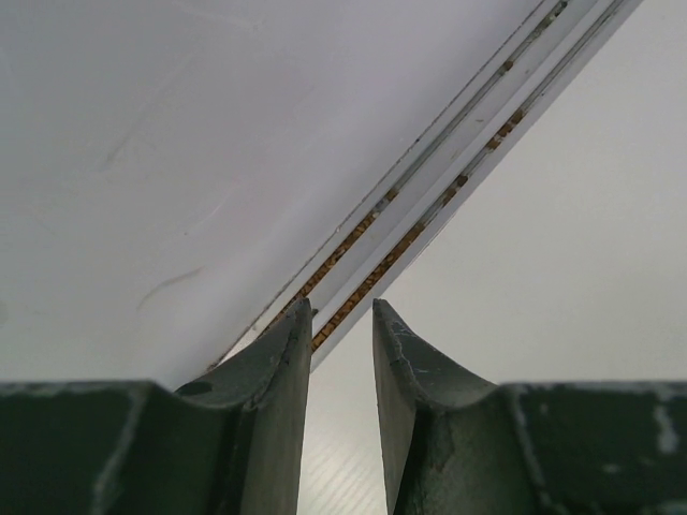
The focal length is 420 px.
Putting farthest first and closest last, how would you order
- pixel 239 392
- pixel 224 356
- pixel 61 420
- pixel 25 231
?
pixel 224 356, pixel 25 231, pixel 239 392, pixel 61 420

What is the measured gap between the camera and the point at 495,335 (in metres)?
0.29

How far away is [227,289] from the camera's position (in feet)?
0.88

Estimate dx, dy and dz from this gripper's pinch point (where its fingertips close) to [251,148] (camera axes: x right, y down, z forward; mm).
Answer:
(-38, -65, 28)

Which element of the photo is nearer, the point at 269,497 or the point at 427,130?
the point at 269,497

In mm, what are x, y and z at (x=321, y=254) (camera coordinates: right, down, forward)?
(-22, -3, 366)

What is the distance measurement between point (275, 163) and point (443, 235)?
0.15 meters

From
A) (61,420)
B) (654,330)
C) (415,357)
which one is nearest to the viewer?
(61,420)

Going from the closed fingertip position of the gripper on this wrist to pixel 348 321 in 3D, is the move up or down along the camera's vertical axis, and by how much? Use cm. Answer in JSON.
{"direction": "down", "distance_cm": 2.9}

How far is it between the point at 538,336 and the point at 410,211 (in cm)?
13.3

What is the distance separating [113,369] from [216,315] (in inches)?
3.15

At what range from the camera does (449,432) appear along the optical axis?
4.8 cm

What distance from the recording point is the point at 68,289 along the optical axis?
5.85 inches

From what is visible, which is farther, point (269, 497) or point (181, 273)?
point (181, 273)

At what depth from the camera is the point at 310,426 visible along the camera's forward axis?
30.2 cm

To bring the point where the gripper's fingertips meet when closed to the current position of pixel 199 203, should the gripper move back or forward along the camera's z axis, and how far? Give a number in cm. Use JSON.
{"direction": "forward", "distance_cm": 2.6}

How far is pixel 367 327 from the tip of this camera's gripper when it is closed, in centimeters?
16.1

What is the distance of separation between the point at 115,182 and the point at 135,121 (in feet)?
0.07

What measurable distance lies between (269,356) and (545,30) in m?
0.41

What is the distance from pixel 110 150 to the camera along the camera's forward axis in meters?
0.12

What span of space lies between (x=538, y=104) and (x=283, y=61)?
0.25 metres

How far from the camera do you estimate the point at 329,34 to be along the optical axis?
16.2 centimetres

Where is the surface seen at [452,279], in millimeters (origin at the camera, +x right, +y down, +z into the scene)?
(77, 15, 303)

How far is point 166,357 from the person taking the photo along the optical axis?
10.72 inches

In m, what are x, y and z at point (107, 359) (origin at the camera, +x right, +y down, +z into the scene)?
(-0.120, 0.051, 0.209)

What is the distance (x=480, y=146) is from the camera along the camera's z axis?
33.5 cm

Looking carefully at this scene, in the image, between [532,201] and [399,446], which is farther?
[532,201]
